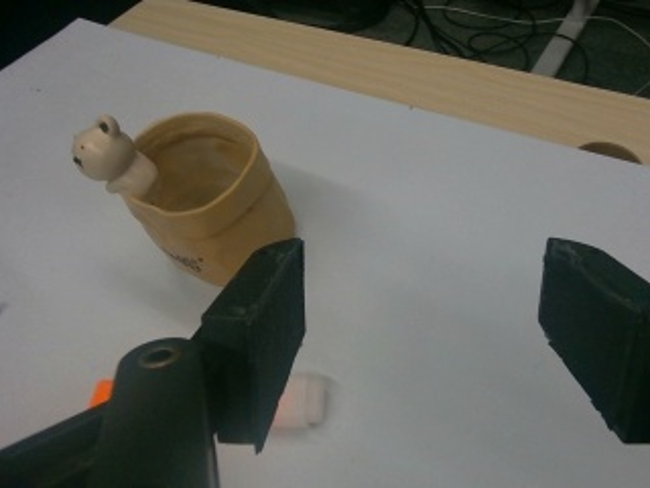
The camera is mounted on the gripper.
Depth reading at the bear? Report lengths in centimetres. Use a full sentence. Measured from the camera, the bear is 19.9cm away.
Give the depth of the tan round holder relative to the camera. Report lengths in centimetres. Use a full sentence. The estimated depth of the tan round holder from the camera is 20.3cm.
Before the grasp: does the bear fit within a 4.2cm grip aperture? Yes
